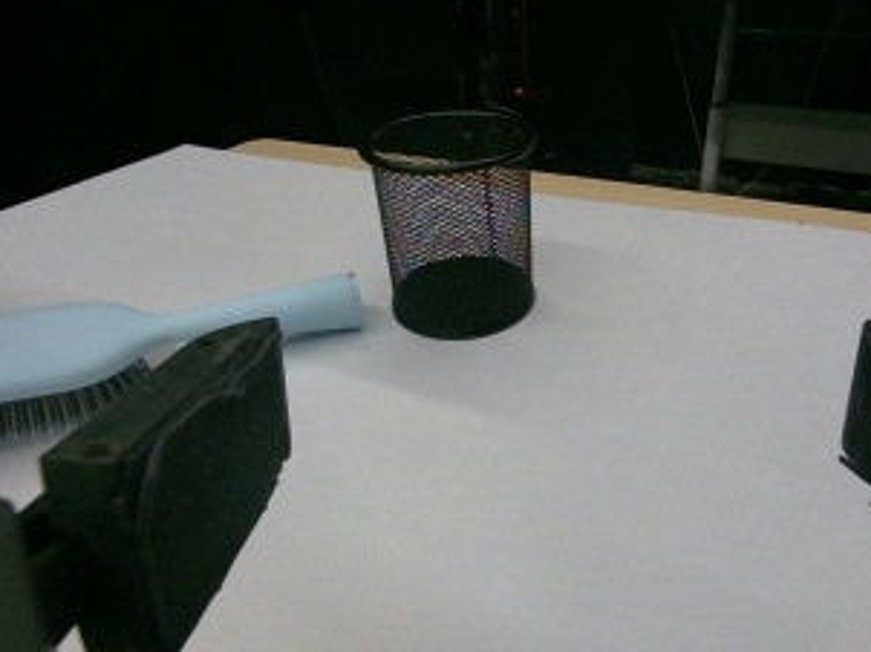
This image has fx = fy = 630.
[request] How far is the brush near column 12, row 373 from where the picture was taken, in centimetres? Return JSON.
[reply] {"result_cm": 26.6}
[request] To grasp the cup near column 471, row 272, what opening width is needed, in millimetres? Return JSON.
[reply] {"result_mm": 74}
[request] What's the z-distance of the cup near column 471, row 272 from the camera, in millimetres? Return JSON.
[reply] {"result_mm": 317}
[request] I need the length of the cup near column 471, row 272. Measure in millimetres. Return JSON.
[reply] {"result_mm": 127}
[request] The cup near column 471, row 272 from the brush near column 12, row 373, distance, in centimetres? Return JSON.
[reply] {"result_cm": 20.5}
